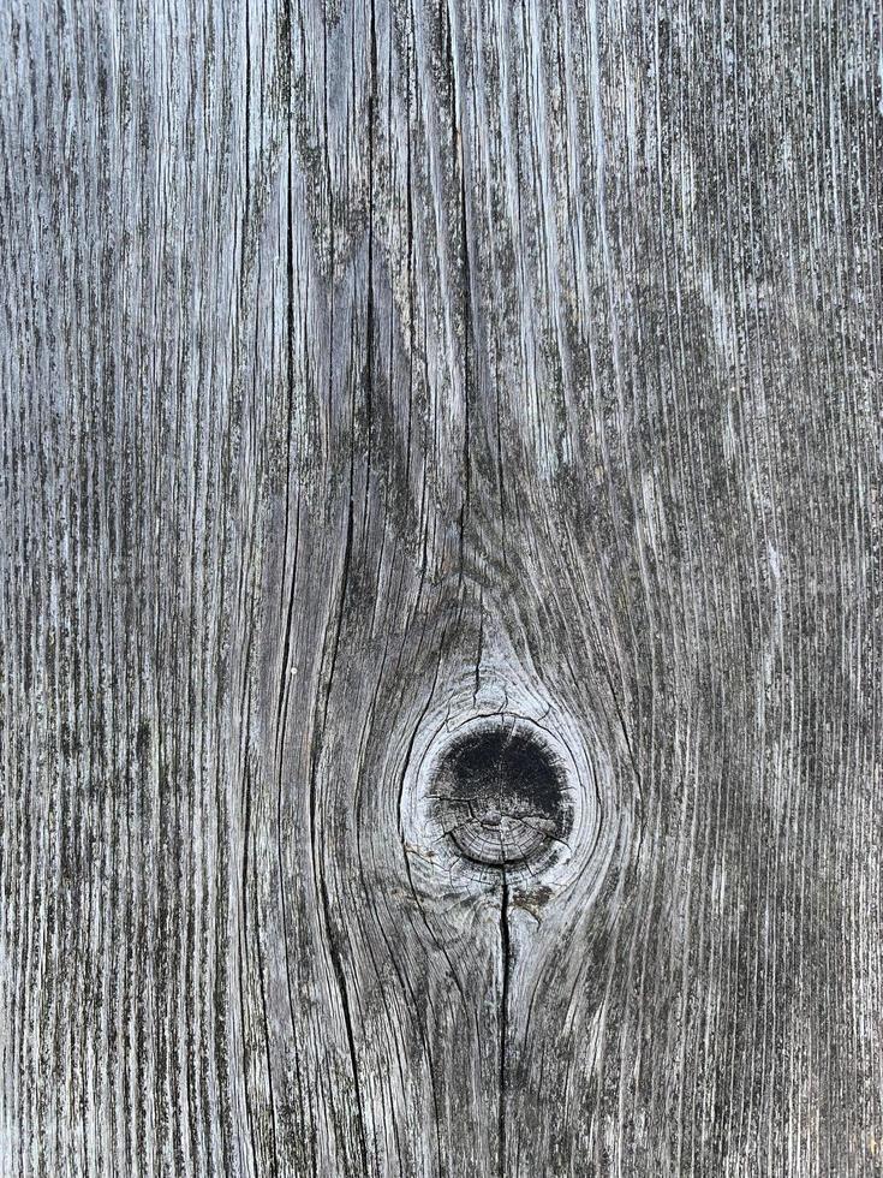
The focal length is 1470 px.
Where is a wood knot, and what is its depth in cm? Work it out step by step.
Position in the image: (501, 792)
Opposite edges: (481, 719), (521, 864)
Apparent size = sqrt((521 - 481)**2 + (864 - 719)**2) = 150 px
Actual size ~ 2.9 cm
Distance from the camera = focal length * actual size / apparent size = 1470 * 2.9 / 150 = 28.4 cm
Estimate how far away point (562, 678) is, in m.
0.28
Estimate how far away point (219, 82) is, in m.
0.28
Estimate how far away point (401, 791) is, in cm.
28.3
